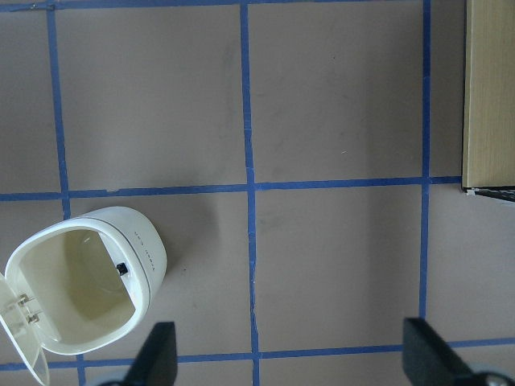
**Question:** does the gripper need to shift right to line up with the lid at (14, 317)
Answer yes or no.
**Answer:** no

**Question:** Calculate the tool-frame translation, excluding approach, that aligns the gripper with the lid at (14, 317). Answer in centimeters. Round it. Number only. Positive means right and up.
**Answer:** -24, -7

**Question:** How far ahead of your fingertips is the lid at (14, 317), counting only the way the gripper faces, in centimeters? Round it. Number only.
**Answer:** 18

